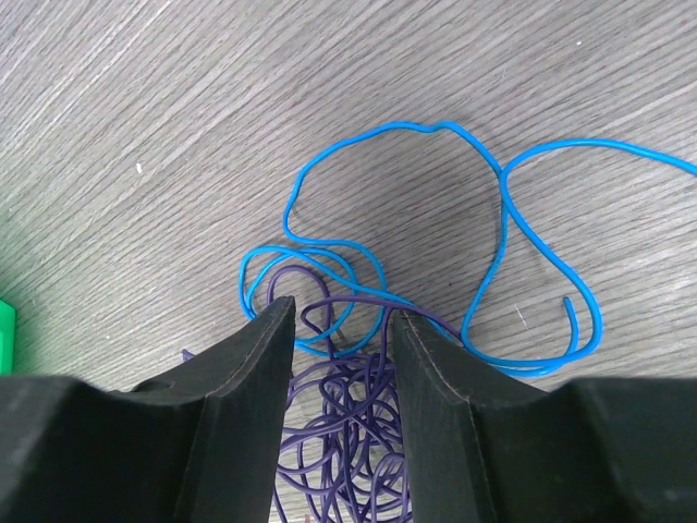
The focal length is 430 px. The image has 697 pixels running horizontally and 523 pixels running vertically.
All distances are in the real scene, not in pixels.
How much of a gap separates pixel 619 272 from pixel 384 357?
8.2cm

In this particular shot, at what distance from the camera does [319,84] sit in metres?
0.14

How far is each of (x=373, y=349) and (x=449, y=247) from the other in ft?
0.16

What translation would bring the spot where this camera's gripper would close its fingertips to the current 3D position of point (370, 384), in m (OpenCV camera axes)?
(0.011, 0.029, 0.014)

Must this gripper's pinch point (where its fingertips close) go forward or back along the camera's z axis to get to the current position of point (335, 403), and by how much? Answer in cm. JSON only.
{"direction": "forward", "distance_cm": 1.9}

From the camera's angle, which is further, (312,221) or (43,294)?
(43,294)

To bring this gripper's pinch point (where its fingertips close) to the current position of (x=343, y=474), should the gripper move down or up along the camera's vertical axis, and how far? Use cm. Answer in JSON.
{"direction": "down", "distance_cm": 6.7}

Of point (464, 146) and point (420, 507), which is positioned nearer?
point (420, 507)

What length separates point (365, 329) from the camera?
0.16 m

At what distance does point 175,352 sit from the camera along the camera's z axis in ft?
0.65

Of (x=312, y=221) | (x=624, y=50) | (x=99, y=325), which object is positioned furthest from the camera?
(x=99, y=325)

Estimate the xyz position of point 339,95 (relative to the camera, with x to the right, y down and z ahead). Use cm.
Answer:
(-0.4, -5.5, 14.1)

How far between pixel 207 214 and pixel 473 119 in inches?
4.22

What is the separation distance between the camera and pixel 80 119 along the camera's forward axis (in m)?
0.18

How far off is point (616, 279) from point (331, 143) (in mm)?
99

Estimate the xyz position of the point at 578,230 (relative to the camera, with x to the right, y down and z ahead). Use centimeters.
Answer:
(6.8, -0.9, 12.6)

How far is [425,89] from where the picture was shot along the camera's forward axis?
0.13 metres

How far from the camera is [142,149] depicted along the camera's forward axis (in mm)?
176

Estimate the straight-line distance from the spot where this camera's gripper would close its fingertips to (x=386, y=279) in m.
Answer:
0.02

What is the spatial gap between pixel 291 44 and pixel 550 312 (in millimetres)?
122

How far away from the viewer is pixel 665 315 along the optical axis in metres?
0.12

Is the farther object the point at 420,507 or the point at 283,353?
the point at 283,353

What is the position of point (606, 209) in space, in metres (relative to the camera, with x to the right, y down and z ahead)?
(0.074, -0.015, 0.122)

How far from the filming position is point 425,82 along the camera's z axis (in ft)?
0.43

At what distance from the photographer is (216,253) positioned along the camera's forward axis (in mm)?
176

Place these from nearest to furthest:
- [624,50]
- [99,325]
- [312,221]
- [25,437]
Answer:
[25,437], [624,50], [312,221], [99,325]

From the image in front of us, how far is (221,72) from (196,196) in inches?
1.91
